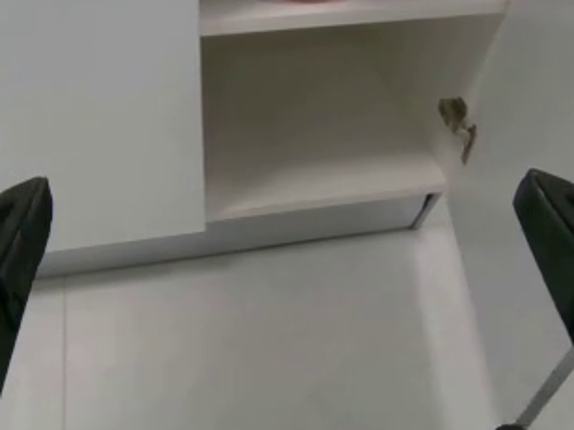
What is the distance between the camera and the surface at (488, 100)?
81 cm.
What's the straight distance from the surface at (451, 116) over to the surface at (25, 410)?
69 cm.
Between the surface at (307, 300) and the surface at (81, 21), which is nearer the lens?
The surface at (81, 21).
